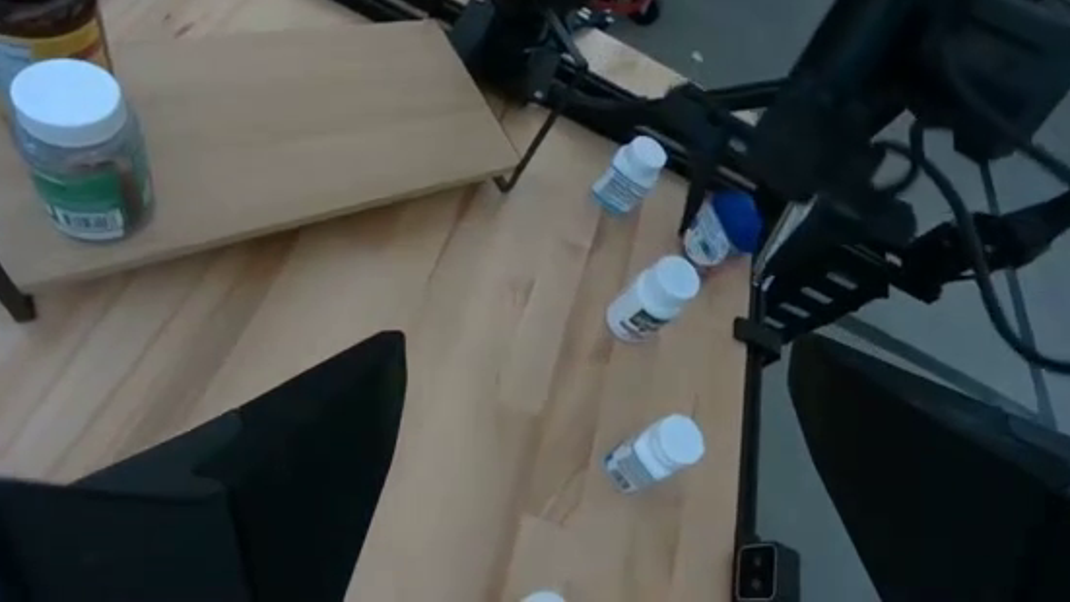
Prompt: right or left: where does the shelf board at (311, 125) have to go to get to the white-capped bottle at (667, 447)?
Response: right

Prompt: Hey, quick question: would the white-capped bottle be too wide for the gripper if the fingers open to 9 cm?
Response: No

Prompt: Image-space vertical direction needed to move the white-capped bottle onto the shelf board at (311, 125): up or down?
Response: up

